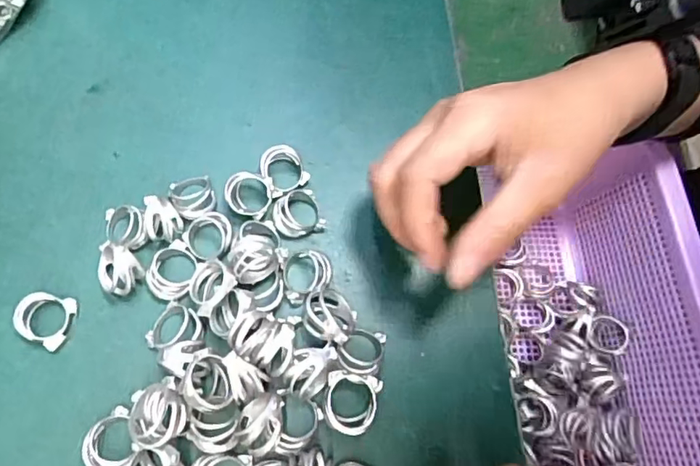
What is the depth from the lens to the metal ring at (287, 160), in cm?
27.8
